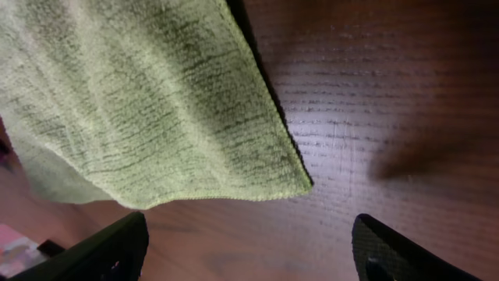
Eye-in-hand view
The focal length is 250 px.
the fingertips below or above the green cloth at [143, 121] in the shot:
below
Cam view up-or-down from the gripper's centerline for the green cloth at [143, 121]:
up
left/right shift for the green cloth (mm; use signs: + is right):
-56
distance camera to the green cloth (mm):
135
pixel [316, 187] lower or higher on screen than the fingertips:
higher
